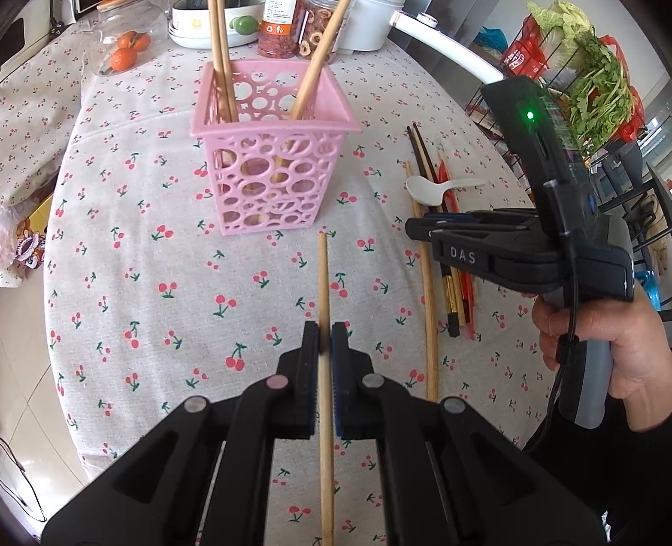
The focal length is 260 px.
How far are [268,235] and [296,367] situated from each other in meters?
0.121

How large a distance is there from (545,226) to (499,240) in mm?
26

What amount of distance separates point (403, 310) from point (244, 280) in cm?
11.8

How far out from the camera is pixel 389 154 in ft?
0.843

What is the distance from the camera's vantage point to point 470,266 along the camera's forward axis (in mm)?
125

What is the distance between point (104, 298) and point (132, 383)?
6.4 centimetres

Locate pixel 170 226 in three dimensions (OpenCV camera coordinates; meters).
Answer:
(-0.123, -0.034, 0.167)

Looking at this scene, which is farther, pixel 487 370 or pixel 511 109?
pixel 487 370

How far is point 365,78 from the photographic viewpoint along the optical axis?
0.310 m

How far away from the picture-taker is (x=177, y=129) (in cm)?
19.3

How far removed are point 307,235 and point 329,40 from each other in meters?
0.140

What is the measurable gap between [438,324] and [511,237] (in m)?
0.106

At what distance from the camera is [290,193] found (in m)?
0.152

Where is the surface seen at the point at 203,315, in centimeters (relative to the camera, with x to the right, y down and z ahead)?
(-8.6, 2.8, 15.5)

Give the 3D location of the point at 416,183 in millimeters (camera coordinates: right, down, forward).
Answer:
(77, -84, 234)

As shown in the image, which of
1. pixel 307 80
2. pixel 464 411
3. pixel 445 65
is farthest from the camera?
pixel 445 65

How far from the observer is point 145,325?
0.140 meters

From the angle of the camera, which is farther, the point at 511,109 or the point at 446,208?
the point at 446,208

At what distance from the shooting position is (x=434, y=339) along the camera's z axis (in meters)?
0.190

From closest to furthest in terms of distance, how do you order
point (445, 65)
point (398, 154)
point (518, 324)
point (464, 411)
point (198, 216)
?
point (464, 411) → point (198, 216) → point (518, 324) → point (398, 154) → point (445, 65)

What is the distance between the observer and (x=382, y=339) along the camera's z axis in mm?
184

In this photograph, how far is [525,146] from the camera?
8.7cm

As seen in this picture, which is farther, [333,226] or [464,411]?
[333,226]
